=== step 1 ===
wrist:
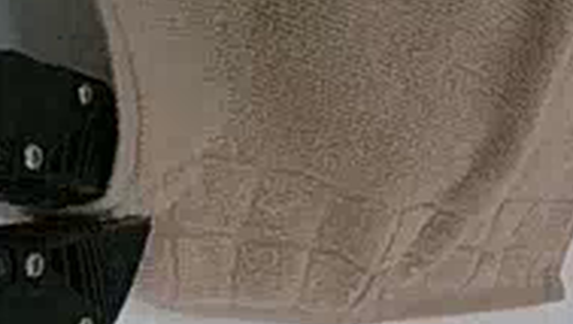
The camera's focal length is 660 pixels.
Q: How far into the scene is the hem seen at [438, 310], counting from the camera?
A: 32.4 centimeters.
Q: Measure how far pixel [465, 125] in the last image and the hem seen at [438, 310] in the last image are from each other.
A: 11.4 centimeters.
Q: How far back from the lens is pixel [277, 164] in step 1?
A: 23.9 centimeters.
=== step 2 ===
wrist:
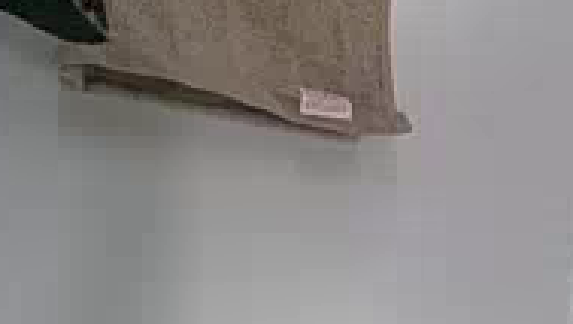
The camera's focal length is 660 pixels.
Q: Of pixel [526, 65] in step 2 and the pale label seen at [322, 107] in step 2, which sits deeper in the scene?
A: Pixel [526, 65] in step 2.
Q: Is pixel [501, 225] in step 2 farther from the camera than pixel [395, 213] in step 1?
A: Yes.
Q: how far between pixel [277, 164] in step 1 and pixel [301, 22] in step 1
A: 5.2 centimeters.
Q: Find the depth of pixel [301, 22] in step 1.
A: 21.6 centimeters.
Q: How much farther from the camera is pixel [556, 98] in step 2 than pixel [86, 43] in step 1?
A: 21.0 centimeters.
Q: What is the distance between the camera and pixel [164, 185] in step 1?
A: 22.6 centimeters.
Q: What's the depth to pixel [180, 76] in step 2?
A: 26.8 centimeters.
